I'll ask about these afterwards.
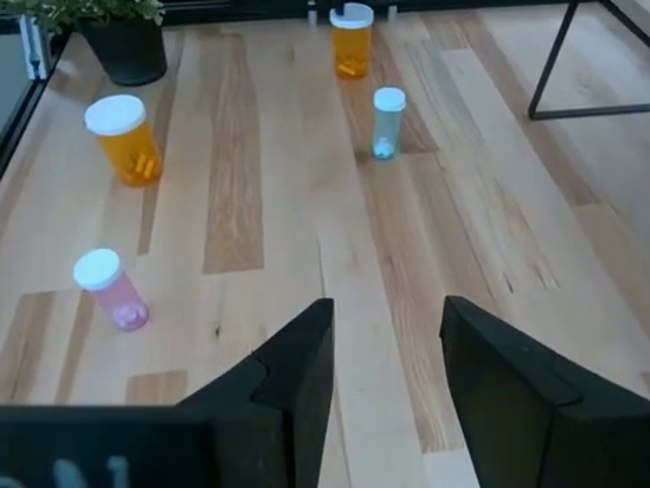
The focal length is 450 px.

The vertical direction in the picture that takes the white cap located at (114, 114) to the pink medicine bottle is down.
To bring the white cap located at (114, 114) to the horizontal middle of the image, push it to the right.
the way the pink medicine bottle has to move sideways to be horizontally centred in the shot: right.
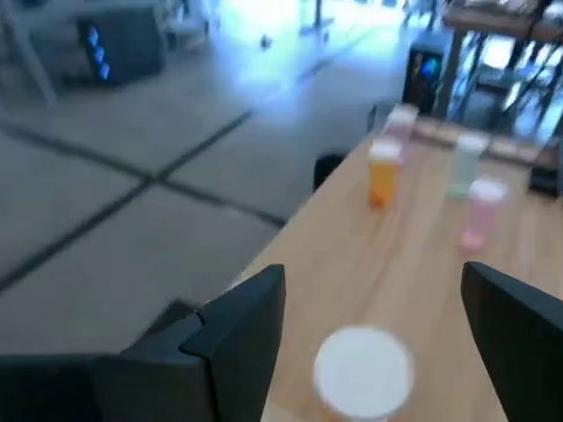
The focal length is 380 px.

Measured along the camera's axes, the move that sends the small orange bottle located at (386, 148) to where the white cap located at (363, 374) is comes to 1.1 in to the left, 6.2 in down and 4.3 in back.
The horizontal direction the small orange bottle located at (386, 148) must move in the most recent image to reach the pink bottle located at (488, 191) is right.
